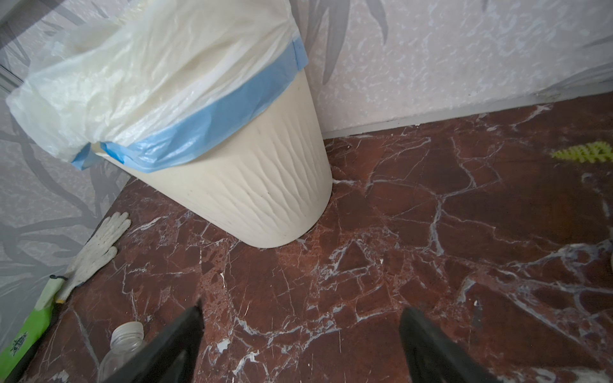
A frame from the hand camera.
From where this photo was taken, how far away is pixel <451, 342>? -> 6.9 cm.
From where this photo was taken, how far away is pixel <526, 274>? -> 23.2 cm.
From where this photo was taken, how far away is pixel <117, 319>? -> 40.7 cm.
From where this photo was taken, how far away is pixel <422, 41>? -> 33.1 cm.
